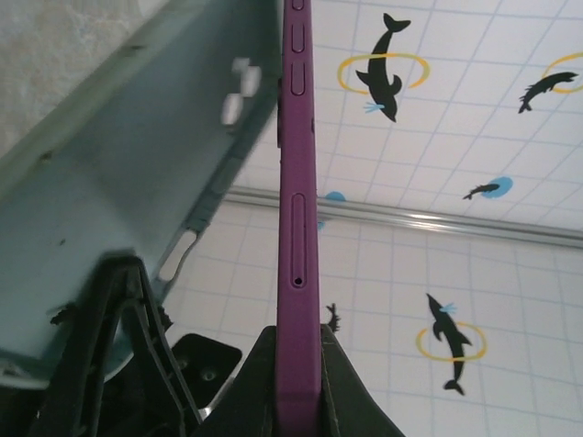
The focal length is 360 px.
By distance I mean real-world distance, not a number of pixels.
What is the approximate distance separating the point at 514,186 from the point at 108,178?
766 mm

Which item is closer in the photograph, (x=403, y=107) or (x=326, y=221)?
(x=403, y=107)

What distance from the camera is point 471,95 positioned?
53.3 cm

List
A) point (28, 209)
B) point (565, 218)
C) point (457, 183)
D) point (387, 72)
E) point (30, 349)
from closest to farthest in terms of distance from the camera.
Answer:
point (28, 209) → point (30, 349) → point (387, 72) → point (457, 183) → point (565, 218)

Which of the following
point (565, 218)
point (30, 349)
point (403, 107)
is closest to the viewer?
point (30, 349)

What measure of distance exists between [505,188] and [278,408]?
2.521 ft

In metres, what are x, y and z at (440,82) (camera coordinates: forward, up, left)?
(0.521, 0.198, -0.216)

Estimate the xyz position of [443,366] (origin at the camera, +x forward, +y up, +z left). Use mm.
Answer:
(668, -278, -286)

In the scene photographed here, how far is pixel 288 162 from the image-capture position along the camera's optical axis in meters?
0.081

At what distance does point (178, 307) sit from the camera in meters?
0.709

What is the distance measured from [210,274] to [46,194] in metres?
0.684

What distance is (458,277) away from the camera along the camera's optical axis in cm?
75.4

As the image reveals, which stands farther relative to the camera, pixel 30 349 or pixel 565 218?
pixel 565 218

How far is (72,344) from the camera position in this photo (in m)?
0.098

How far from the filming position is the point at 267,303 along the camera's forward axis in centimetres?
72.0

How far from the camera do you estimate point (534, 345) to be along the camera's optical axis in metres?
0.689

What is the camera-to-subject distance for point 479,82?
1.681 ft

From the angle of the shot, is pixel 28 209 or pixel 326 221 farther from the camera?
pixel 326 221

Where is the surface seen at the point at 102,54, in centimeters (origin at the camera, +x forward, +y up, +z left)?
(39.6, 18.2, 21.0)

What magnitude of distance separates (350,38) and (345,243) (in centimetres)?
42.9

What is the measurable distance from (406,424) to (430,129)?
0.508m

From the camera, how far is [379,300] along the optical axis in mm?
728

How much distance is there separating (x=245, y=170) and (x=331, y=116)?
24.0 centimetres
